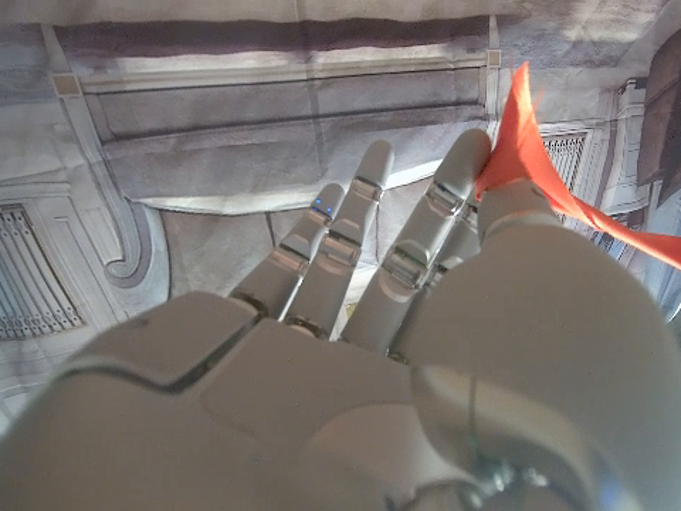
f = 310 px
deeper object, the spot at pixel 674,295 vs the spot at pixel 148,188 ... the spot at pixel 674,295
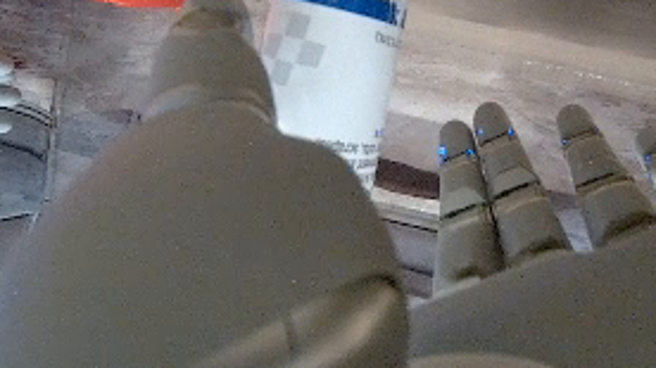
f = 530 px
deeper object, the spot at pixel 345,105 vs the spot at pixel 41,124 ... the spot at pixel 41,124
